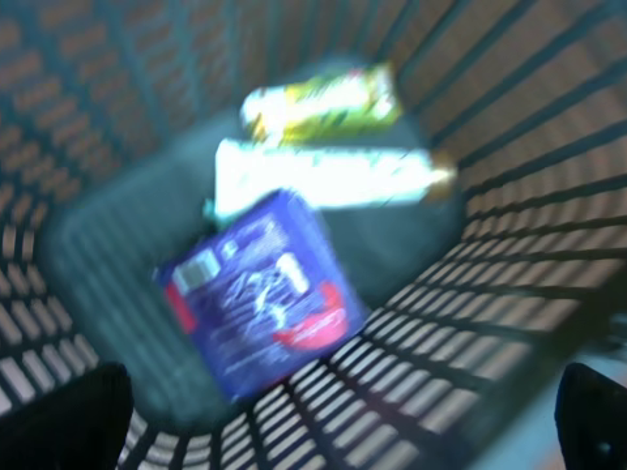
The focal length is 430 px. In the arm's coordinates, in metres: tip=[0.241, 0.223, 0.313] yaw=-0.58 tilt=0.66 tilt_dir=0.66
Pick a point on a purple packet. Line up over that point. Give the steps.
Purple packet: at (271, 308)
Going straight down, the gripper lands at: (259, 330)
Offset right in the picture ≈ 0.008 m
Offset up in the picture ≈ 0.016 m
Picture right, in the arm's axes = (cos(yaw), sin(yaw)) = (cos(-0.58), sin(-0.58)) = (0.836, -0.548)
Picture up, in the arm's axes = (-sin(yaw), cos(yaw)) = (0.548, 0.836)
Move = offset right × picture right + offset up × picture up = 0.008 × (0.836, -0.548) + 0.016 × (0.548, 0.836) = (0.015, 0.009) m
New position = tip + move = (0.241, 0.223) + (0.015, 0.009) = (0.256, 0.232) m
Distance to move = √(0.015² + 0.009²) = 0.017 m
Lined up before moving (within 0.02 m)? 0.017 < 0.02, so yes
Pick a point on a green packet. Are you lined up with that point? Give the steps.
Green packet: at (342, 105)
Going straight down, the gripper lands at: (259, 330)
Offset right in the picture ≈ 0.067 m
Offset up in the picture ≈ 0.197 m
Picture right, in the arm's axes = (cos(yaw), sin(yaw)) = (cos(-0.58), sin(-0.58)) = (0.836, -0.548)
Picture up, in the arm's axes = (-sin(yaw), cos(yaw)) = (0.548, 0.836)
Move = offset right × picture right + offset up × picture up = 0.067 × (0.836, -0.548) + 0.197 × (0.548, 0.836) = (0.164, 0.128) m
New position = tip + move = (0.241, 0.223) + (0.164, 0.128) = (0.405, 0.351) m
Distance to move = √(0.164² + 0.128²) = 0.208 m
Lined up (within 0.02 m)? 0.208 ≥ 0.02, so no
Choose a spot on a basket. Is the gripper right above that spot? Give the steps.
Basket: at (578, 95)
Going straight down, the gripper lands at: (259, 330)
Offset right in the picture ≈ 0.199 m
Offset up in the picture ≈ 0.161 m
Picture right, in the arm's axes = (cos(yaw), sin(yaw)) = (cos(-0.58), sin(-0.58)) = (0.836, -0.548)
Picture up, in the arm's axes = (-sin(yaw), cos(yaw)) = (0.548, 0.836)
Move = offset right × picture right + offset up × picture up = 0.199 × (0.836, -0.548) + 0.161 × (0.548, 0.836) = (0.255, 0.026) m
New position = tip + move = (0.241, 0.223) + (0.255, 0.026) = (0.496, 0.249) m
Distance to move = √(0.255² + 0.026²) = 0.256 m
Lined up (within 0.02 m)? 0.256 ≥ 0.02, so no
